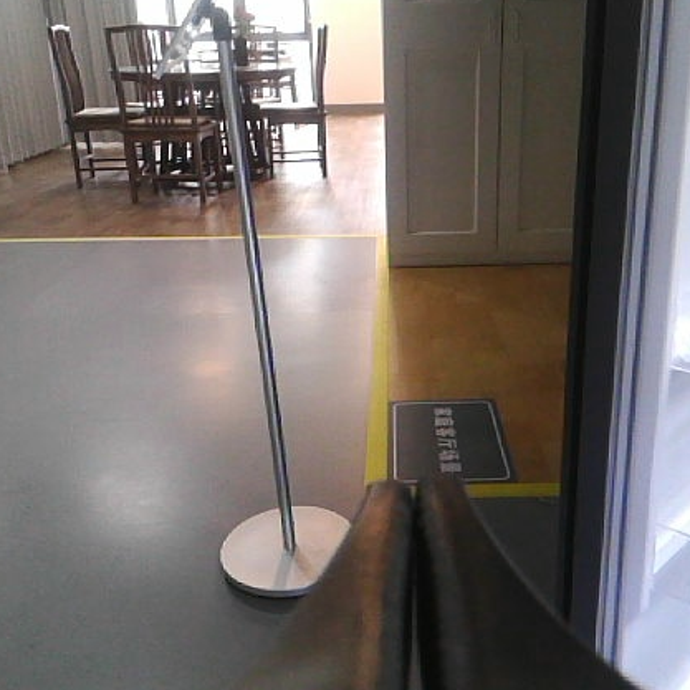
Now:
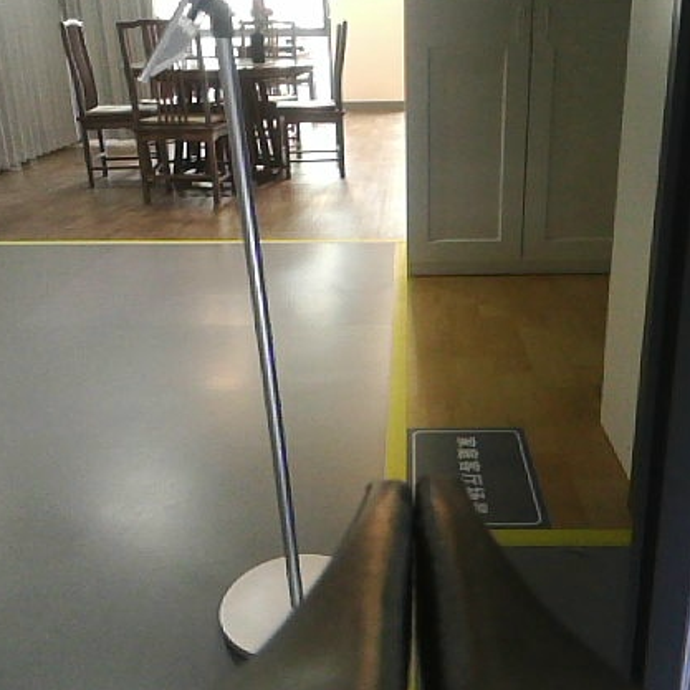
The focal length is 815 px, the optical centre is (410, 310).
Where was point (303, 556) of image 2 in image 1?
[296, 508]
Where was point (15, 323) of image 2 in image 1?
[13, 314]
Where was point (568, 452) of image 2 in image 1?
[535, 420]
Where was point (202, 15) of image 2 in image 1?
[205, 21]
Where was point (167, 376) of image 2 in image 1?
[162, 359]
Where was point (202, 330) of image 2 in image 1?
[193, 317]
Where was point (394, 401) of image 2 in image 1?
[375, 378]
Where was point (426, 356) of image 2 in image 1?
[405, 339]
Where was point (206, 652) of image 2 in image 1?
[207, 588]
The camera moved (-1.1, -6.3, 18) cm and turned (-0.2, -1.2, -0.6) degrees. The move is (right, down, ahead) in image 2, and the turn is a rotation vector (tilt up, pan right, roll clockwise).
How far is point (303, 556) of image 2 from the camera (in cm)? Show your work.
Same point in image 1: (296, 508)
Lens distortion: small
Corrected for the turn = (296, 508) rotated by (0.2, 1.2, 0.6) degrees = (311, 503)
Disparity in y = 503 - 556 = -53 px
Pixels from centre = 503 - 310 = 193 px
Depth = (focal length * move down - pixels from centre * move ahead) / disparity = (815 * (-6.3) - 193 * 18) / (-53) = (-5134.5 - 3474) / (-53) = -8608.5 / (-53) = 162.4 cm
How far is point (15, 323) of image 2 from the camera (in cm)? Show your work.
Same point in image 1: (13, 314)
Lens distortion: small
Corrected for the turn = (13, 314) rotated by (0.2, 1.2, 0.6) degrees = (34, 307)
Disparity in x = 34 - 15 = 19 px
Pixels from centre = 34 - 410 = -376 px
Depth = (focal length * move right - pixels from centre * move ahead) / disparity = (815 * (-1.1) - (-376) * 18) / 19 = (-896.5 - (-6768)) / 19 = 5871.5 / 19 = 309.0 cm
